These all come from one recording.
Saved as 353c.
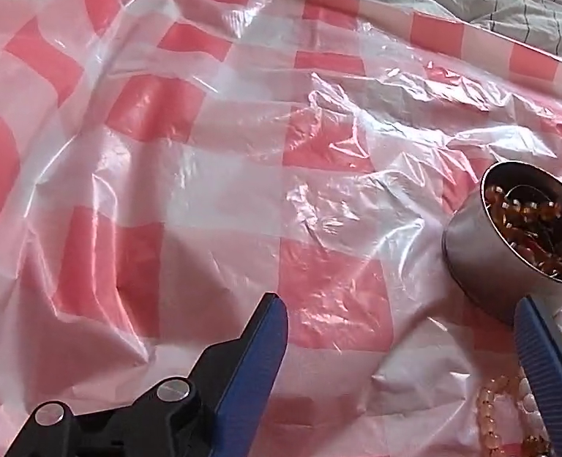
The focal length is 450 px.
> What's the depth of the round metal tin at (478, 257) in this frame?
0.24 metres
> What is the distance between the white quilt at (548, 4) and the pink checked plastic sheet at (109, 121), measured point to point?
0.70 metres
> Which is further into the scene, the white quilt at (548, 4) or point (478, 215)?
the white quilt at (548, 4)
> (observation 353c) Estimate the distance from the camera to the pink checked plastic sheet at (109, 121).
0.25 metres
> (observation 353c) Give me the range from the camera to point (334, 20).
0.41 metres
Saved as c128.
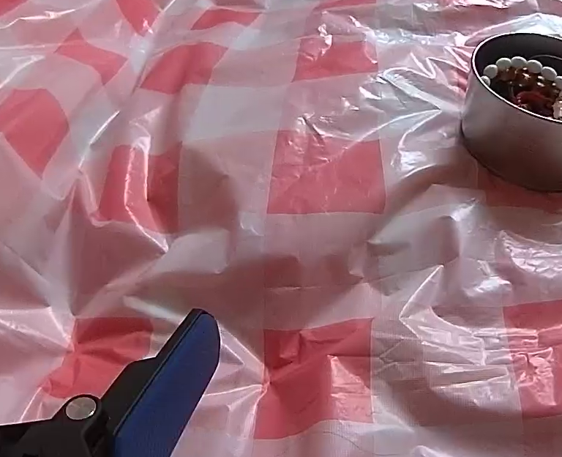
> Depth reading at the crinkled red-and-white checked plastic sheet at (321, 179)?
0.22 metres
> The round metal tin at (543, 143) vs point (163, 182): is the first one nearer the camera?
yes
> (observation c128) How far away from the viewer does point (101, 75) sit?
0.30 metres
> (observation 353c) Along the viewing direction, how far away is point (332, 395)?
0.19 metres
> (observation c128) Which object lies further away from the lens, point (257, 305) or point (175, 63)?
point (175, 63)
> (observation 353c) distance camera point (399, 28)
0.42 metres
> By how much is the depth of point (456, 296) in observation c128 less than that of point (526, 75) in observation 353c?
0.23 metres
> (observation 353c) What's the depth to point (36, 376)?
0.18 metres
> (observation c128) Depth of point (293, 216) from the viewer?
0.21 metres
